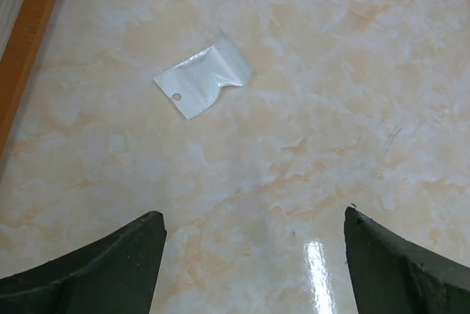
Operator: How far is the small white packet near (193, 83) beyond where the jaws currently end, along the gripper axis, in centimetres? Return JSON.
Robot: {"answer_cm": 18.1}
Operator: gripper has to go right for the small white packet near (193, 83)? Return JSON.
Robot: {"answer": false}
